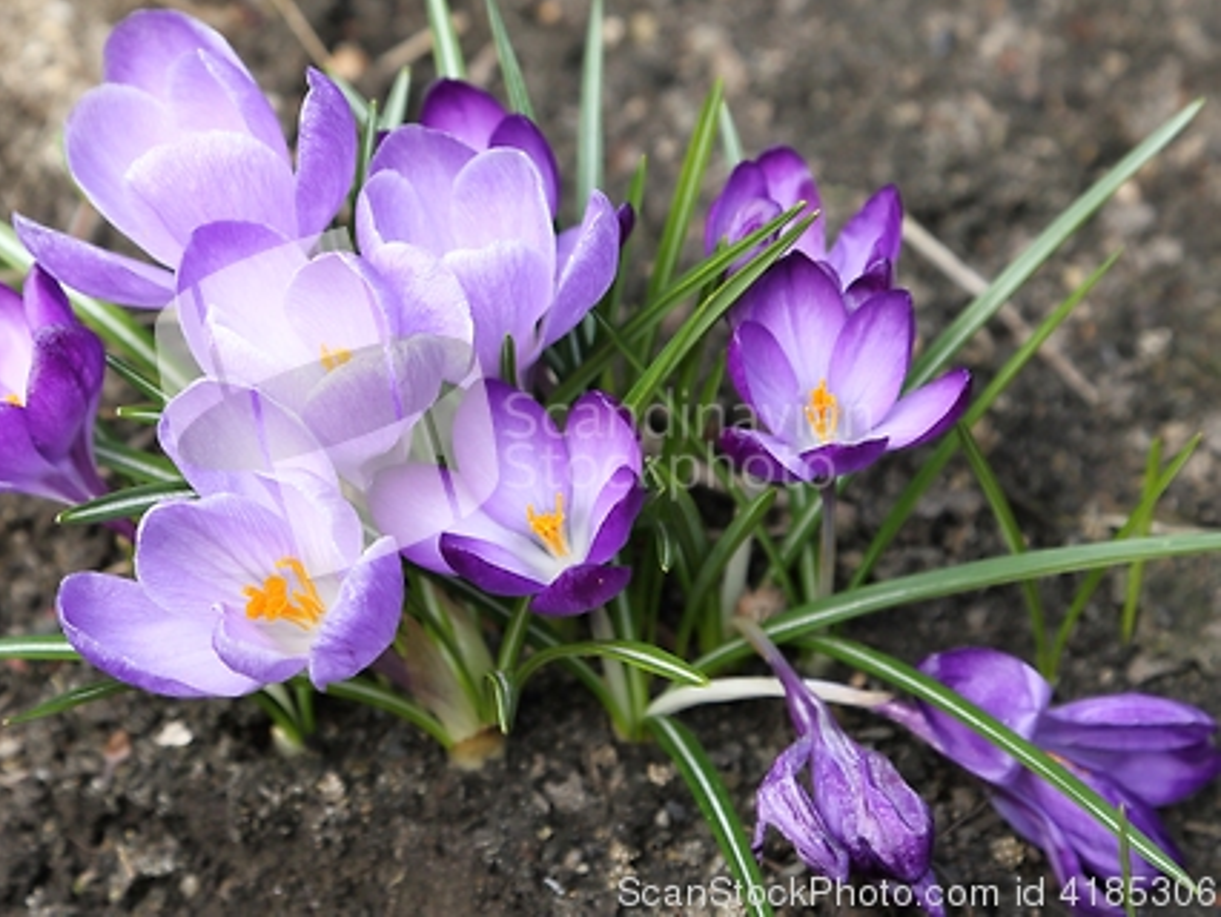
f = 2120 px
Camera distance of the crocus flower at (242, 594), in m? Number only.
0.332
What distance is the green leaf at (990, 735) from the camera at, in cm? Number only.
35.4
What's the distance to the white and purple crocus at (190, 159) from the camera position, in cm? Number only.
33.4
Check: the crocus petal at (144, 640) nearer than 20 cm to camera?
nope
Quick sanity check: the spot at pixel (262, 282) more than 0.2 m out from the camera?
yep
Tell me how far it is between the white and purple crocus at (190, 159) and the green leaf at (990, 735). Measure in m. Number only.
0.162
